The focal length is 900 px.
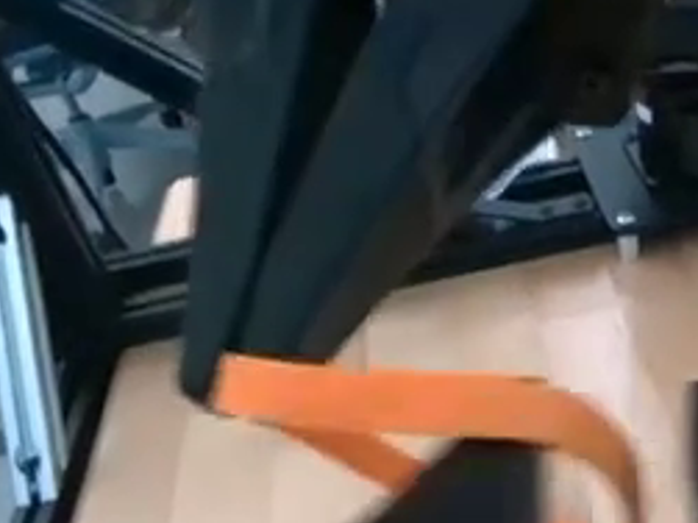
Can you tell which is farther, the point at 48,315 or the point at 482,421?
the point at 48,315

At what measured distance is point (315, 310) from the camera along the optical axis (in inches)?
4.14

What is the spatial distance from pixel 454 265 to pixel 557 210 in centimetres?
6.8

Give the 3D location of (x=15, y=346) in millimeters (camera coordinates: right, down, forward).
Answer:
(-158, 42, 485)

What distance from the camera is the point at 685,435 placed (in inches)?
15.24

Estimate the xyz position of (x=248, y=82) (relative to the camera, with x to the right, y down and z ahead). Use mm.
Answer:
(-11, -21, 112)

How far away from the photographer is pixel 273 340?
0.10 m

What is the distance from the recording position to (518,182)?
0.55 m

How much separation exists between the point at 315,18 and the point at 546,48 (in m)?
0.03

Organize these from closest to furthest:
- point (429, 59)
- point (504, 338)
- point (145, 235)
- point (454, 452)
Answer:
1. point (454, 452)
2. point (429, 59)
3. point (504, 338)
4. point (145, 235)

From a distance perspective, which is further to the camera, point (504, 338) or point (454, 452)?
point (504, 338)

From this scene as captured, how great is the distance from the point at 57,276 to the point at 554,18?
0.44 metres

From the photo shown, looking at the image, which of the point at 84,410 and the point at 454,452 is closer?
the point at 454,452

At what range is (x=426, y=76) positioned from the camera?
108 mm

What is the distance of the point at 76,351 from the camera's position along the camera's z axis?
52.6cm

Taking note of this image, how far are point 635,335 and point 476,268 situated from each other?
0.366 ft

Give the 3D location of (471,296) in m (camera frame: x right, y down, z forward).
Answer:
(0.070, 0.020, 0.509)

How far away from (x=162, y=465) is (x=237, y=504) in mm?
55

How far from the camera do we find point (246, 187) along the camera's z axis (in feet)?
0.36

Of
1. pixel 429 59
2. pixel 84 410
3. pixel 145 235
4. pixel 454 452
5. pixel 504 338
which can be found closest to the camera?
pixel 454 452

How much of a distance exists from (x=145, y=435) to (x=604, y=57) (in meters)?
0.41

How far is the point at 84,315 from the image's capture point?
0.53m

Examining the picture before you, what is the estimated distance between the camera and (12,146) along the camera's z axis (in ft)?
1.60
